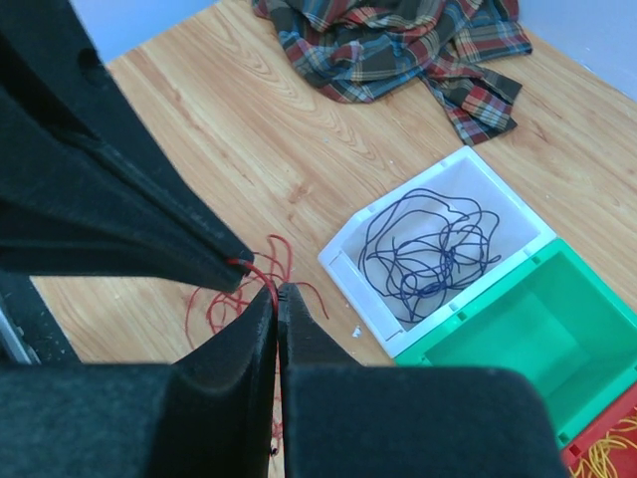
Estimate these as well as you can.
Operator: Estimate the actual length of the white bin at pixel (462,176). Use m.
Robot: about 0.185 meters
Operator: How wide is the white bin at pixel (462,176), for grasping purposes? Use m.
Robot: about 0.118 meters
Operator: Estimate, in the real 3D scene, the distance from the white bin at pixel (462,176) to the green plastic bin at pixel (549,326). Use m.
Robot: about 0.174 meters
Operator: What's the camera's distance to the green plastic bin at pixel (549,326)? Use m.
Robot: about 0.427 meters
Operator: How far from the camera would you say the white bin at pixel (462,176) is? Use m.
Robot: about 0.427 meters
